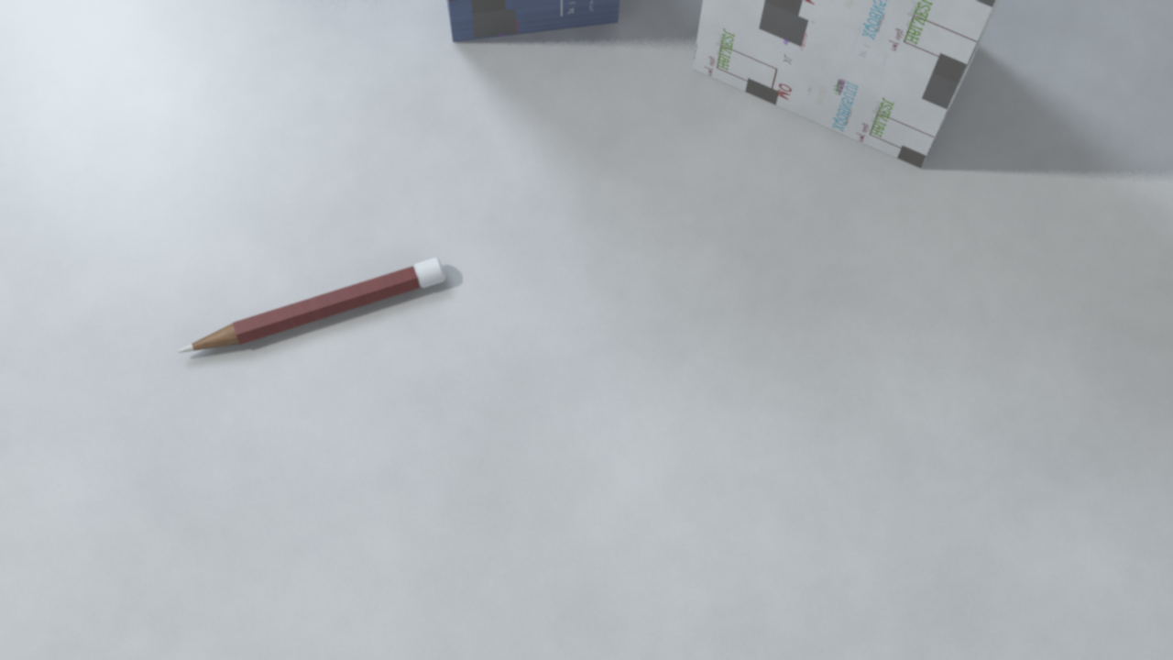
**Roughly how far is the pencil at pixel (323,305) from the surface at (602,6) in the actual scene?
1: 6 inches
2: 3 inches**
1

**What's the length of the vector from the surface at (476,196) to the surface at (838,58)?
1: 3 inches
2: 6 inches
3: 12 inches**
2

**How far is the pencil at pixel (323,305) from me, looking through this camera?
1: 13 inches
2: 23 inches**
2

